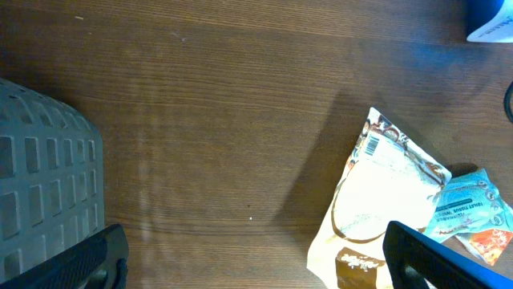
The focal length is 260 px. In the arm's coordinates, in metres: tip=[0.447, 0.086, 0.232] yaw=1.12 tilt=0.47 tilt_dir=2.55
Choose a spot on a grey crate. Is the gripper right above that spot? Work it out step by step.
Grey crate: at (50, 140)
Spot straight below the gripper: (243, 172)
Offset right in the picture ≈ -0.162 m
Offset up in the picture ≈ 0.037 m
Picture right, in the arm's axes = (cos(yaw), sin(yaw)) = (cos(1.12), sin(1.12)) = (0.436, 0.900)
Picture up, in the arm's axes = (-sin(yaw), cos(yaw)) = (-0.900, 0.436)
Move = offset right * picture right + offset up * picture up = -0.162 * (0.436, 0.900) + 0.037 * (-0.900, 0.436) = (-0.104, -0.130) m
New position = tip + move = (0.447, 0.086) + (-0.104, -0.130) = (0.343, -0.044) m
Length of the move = sqrt((-0.104)^2 + (-0.130)^2) = 0.166 m
Lined up (within 0.02 m)? 0.166 >= 0.02, so no
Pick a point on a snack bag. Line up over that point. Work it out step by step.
Snack bag: at (394, 180)
Spot straight below the gripper: (243, 172)
Offset right in the picture ≈ 0.183 m
Offset up in the picture ≈ -0.007 m
Picture right, in the arm's axes = (cos(yaw), sin(yaw)) = (cos(1.12), sin(1.12)) = (0.436, 0.900)
Picture up, in the arm's axes = (-sin(yaw), cos(yaw)) = (-0.900, 0.436)
Move = offset right * picture right + offset up * picture up = 0.183 * (0.436, 0.900) + (-0.007) * (-0.900, 0.436) = (0.086, 0.162) m
New position = tip + move = (0.447, 0.086) + (0.086, 0.162) = (0.533, 0.248) m
Length of the move = sqrt(0.086^2 + 0.162^2) = 0.183 m
Lined up before the move (within 0.02 m)? 0.183 >= 0.02, so no
